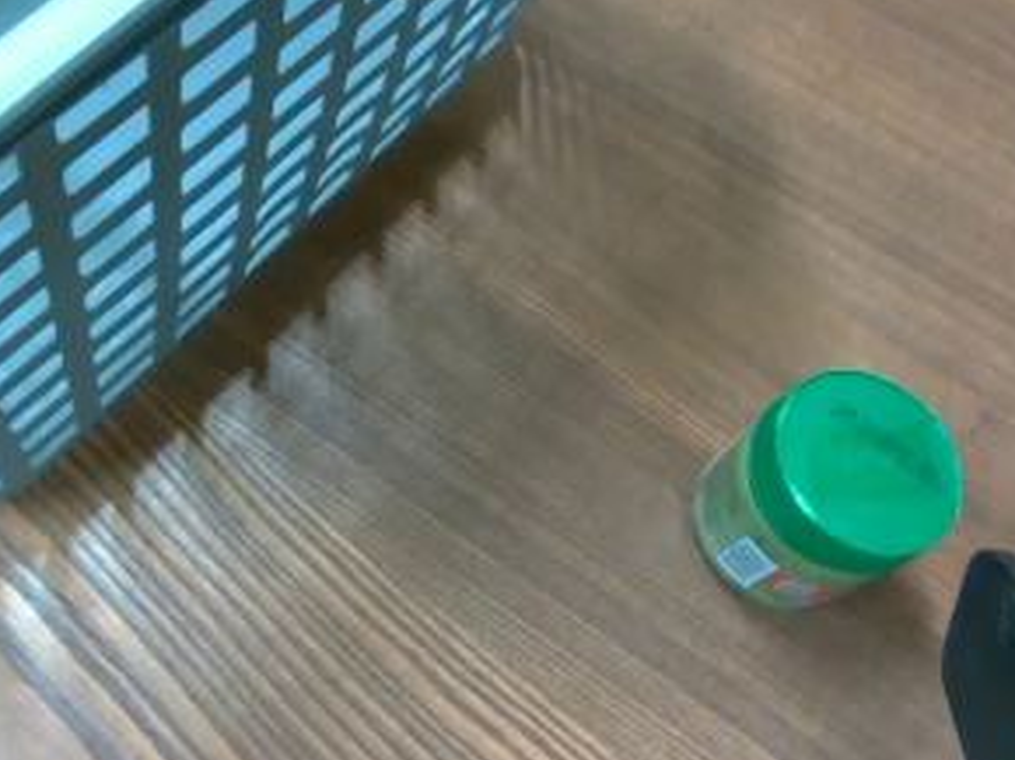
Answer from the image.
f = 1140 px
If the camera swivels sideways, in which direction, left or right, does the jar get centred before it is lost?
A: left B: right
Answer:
B
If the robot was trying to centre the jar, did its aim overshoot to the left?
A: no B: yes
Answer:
B
